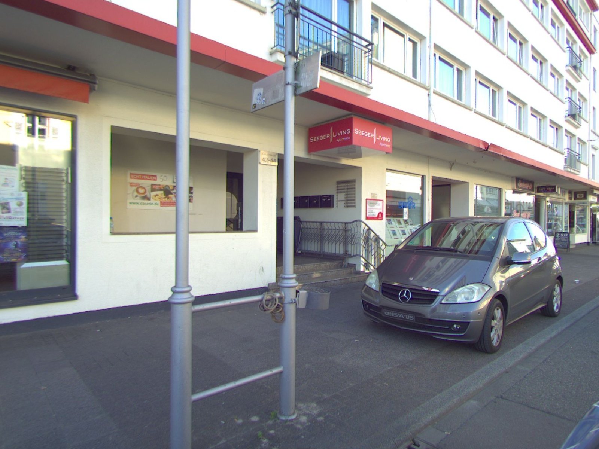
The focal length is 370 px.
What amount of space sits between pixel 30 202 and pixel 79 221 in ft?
2.00

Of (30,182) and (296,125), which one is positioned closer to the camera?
(296,125)

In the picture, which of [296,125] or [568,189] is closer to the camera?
[296,125]

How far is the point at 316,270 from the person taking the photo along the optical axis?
8.28 m

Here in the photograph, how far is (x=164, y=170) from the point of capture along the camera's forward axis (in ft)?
25.8

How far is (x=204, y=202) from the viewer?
8433mm

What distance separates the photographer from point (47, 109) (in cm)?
485

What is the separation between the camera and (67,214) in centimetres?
518

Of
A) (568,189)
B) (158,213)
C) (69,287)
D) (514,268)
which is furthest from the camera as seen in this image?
(568,189)

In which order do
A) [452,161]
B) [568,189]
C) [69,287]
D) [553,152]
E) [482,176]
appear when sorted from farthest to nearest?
[568,189]
[553,152]
[482,176]
[452,161]
[69,287]

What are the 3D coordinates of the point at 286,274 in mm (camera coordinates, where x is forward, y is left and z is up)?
(7722, 258, -1006)

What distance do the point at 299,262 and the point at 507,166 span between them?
9.76 metres

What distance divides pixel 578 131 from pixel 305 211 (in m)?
21.4

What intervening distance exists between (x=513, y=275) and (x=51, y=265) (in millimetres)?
5963

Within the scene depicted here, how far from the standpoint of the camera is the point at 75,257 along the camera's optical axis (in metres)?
5.11

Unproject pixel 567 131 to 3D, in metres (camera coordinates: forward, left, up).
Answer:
(20.84, -15.31, 5.09)

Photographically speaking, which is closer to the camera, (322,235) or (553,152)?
(322,235)

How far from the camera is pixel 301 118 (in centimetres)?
275

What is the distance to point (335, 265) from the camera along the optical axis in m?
9.11

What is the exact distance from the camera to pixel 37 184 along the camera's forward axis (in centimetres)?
495

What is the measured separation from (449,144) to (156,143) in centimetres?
726

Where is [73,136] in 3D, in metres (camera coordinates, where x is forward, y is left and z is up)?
(5.06, 3.04, 1.14)

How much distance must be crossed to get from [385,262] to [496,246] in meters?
1.45
